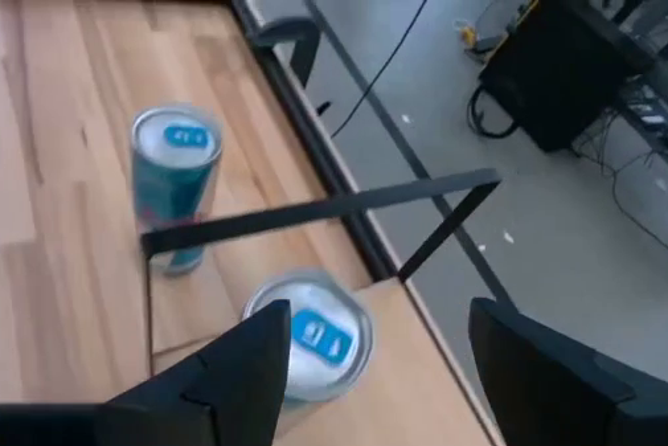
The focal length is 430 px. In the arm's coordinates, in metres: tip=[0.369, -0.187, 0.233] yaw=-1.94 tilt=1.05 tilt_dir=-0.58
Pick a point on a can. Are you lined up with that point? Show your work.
Can: pixel (331, 344)
Spot straight below the gripper: (312, 394)
Offset right in the image ≈ 0.006 m
Offset up in the image ≈ 0.018 m
Image right, in the arm's axes = (cos(yaw), sin(yaw)) = (cos(-1.94), sin(-1.94)) = (-0.361, -0.933)
Image up, in the arm's axes = (-sin(yaw), cos(yaw)) = (0.933, -0.361)
Move = offset right × image right + offset up × image up = 0.006 × (-0.361, -0.933) + 0.018 × (0.933, -0.361) = (0.015, -0.012) m
Goal = tip + move = (0.369, -0.187) + (0.015, -0.012) = (0.384, -0.199) m
Length of the move = √(0.015² + (-0.012)²) = 0.019 m
Lined up (within 0.02 m)? 0.019 < 0.02, so yes
